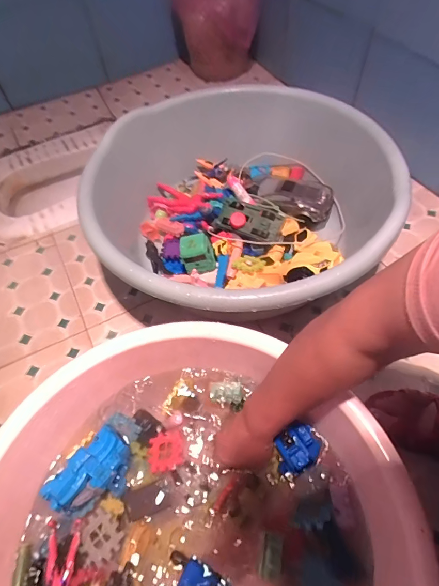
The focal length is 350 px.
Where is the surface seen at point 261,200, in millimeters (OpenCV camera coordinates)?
(95, -208, 782)

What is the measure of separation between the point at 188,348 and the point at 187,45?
1251mm

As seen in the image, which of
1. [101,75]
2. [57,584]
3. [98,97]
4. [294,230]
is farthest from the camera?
[101,75]

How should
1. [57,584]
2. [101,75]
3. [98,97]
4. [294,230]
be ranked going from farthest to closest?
[101,75]
[98,97]
[294,230]
[57,584]

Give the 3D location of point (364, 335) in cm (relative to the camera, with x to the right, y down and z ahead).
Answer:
(12.5, 3.6, 29.9)

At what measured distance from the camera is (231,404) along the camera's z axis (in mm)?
519

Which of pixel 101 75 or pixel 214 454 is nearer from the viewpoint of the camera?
pixel 214 454

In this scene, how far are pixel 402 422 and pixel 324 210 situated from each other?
45.0 centimetres

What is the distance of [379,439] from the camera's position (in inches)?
15.50

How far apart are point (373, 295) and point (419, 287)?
41mm

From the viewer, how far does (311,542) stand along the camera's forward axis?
0.420 m

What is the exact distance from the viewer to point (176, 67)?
132.9 cm

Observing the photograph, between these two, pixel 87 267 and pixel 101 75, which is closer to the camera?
pixel 87 267

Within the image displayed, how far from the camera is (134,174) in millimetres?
966

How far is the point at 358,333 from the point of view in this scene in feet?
0.989

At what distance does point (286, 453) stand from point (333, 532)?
100 mm

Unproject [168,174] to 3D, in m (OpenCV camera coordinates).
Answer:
(-0.151, -0.349, 1.024)

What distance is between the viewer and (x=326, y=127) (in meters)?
0.806

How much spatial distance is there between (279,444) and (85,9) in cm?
154.0

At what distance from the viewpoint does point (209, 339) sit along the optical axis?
483mm

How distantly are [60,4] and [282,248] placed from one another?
1.291m

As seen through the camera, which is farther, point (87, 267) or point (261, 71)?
point (261, 71)

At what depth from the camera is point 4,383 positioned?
0.633 metres
